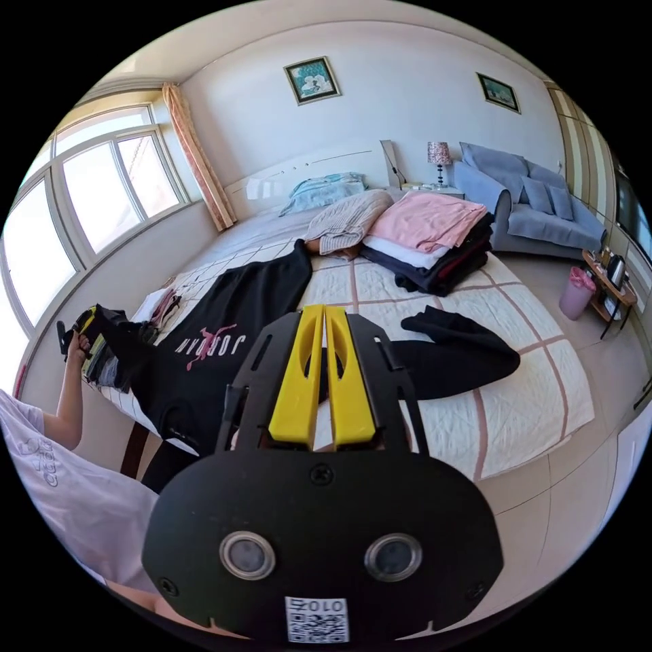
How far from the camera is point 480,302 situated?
0.358 m

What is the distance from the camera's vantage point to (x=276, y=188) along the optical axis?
1.871 m

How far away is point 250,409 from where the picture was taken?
0.211 ft

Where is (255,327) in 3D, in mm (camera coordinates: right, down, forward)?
(-194, -15, 493)

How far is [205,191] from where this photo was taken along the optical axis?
1.550m

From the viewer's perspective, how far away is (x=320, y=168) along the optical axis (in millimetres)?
1664

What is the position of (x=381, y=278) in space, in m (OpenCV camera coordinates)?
(0.157, -0.153, 0.517)

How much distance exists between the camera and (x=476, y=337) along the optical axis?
0.236 m

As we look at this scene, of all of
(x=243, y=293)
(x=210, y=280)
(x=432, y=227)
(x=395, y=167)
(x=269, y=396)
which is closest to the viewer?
(x=269, y=396)

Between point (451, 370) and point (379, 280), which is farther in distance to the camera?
point (379, 280)

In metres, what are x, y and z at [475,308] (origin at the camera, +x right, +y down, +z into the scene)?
(0.340, -0.054, 0.352)

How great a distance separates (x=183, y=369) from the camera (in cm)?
45.4

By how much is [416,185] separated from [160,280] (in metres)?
2.800

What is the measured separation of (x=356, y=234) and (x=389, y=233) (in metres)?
0.109

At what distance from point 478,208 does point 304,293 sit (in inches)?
22.25

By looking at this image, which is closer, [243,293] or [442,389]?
[442,389]

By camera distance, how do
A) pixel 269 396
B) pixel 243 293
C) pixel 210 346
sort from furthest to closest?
1. pixel 243 293
2. pixel 210 346
3. pixel 269 396

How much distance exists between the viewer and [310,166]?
1660mm

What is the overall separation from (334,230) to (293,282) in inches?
9.17

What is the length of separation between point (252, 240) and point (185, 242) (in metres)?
0.998

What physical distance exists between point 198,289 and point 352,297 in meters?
0.843

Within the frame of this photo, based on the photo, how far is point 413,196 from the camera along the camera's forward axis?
51.3 cm

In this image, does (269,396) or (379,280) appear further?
(379,280)
